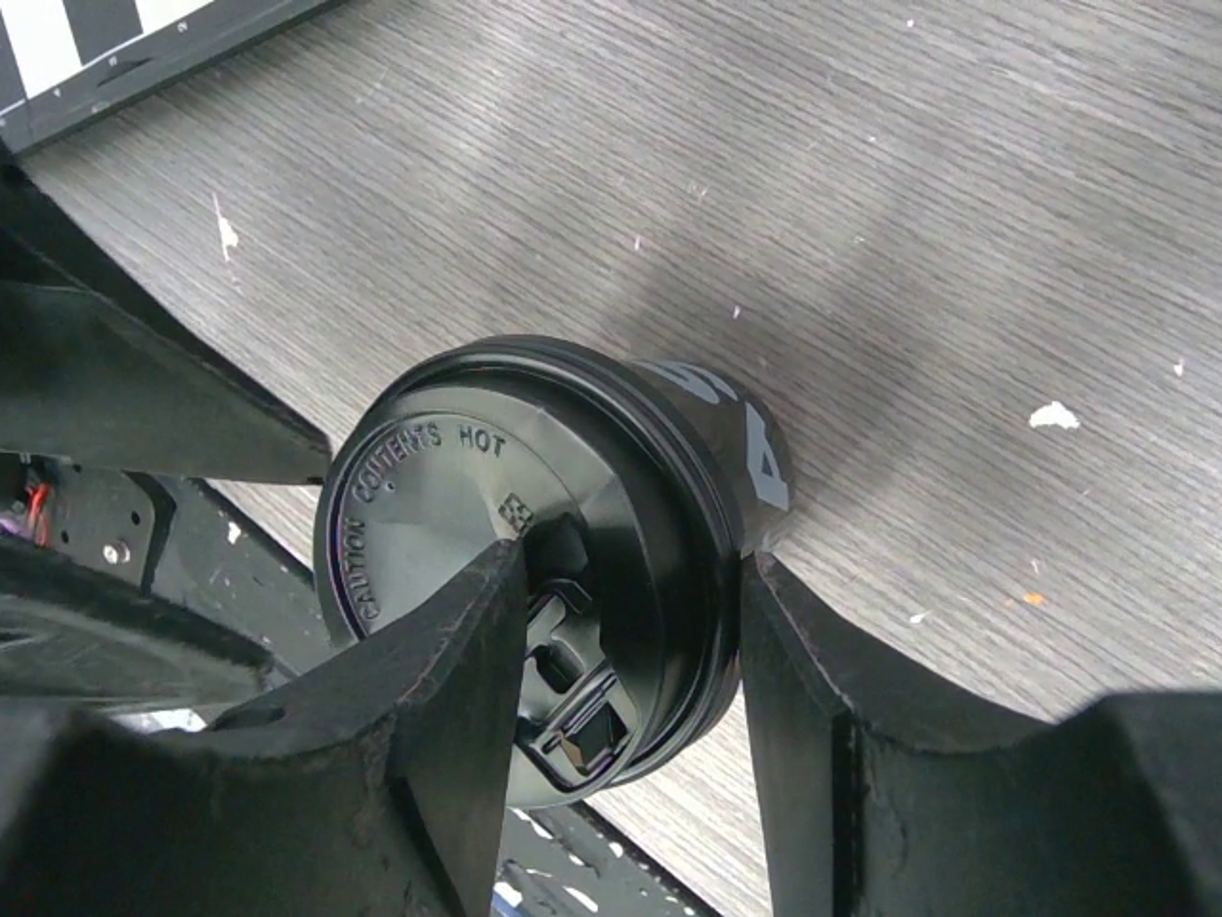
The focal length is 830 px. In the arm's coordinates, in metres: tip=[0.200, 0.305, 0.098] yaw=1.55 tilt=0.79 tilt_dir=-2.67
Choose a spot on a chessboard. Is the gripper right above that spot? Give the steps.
Chessboard: at (48, 58)
Going straight down, the gripper lands at: (632, 568)
Error right in the picture ≈ -0.260 m
Error up in the picture ≈ 0.133 m
Picture right, in the arm's axes = (cos(yaw), sin(yaw)) = (cos(1.55), sin(1.55)) = (0.021, 1.000)
Picture up, in the arm's axes = (-sin(yaw), cos(yaw)) = (-1.000, 0.021)
Move = error right × picture right + error up × picture up = -0.260 × (0.021, 1.000) + 0.133 × (-1.000, 0.021) = (-0.138, -0.257) m
New position = tip + move = (0.200, 0.305) + (-0.138, -0.257) = (0.062, 0.048) m
Distance to move = √((-0.138)² + (-0.257)²) = 0.292 m
Lined up (within 0.02 m)? 0.292 ≥ 0.02, so no
